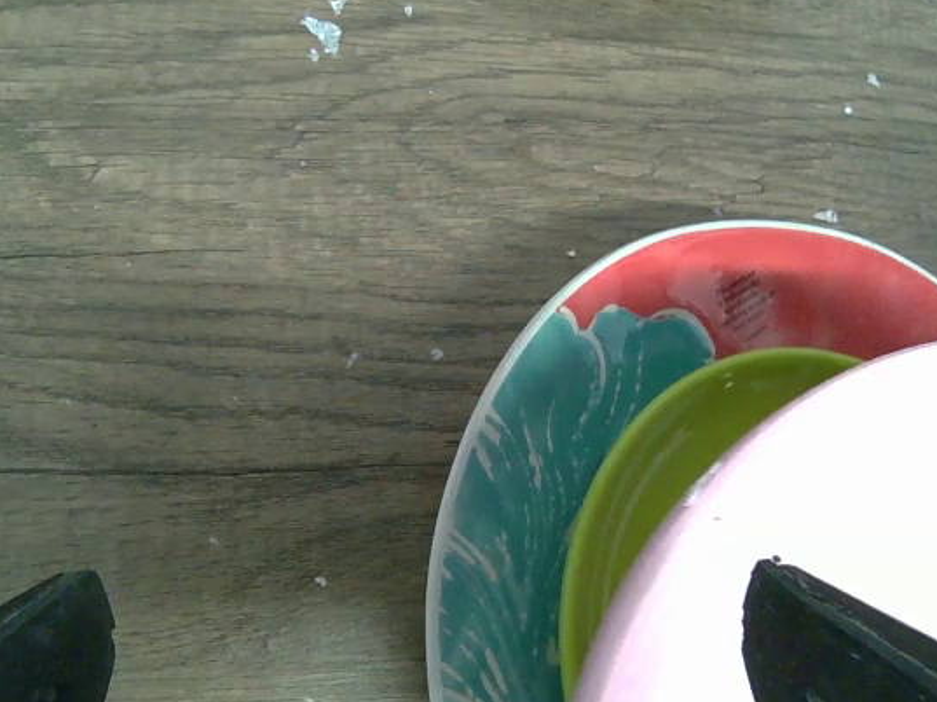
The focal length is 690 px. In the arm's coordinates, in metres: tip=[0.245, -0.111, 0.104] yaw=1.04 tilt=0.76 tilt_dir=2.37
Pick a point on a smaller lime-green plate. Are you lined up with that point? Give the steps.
Smaller lime-green plate: at (700, 416)
Where the gripper would land if it went straight down: (349, 591)
Offset right in the picture ≈ 0.086 m
Offset up in the picture ≈ 0.043 m
Picture right, in the arm's axes = (cos(yaw), sin(yaw)) = (cos(1.04), sin(1.04)) = (0.506, 0.862)
Picture up, in the arm's axes = (-sin(yaw), cos(yaw)) = (-0.862, 0.506)
Move = offset right × picture right + offset up × picture up = 0.086 × (0.506, 0.862) + 0.043 × (-0.862, 0.506) = (0.006, 0.096) m
Goal = tip + move = (0.245, -0.111) + (0.006, 0.096) = (0.251, -0.015) m
Length of the move = √(0.006² + 0.096²) = 0.096 m
Lined up (within 0.02 m)? 0.096 ≥ 0.02, so no
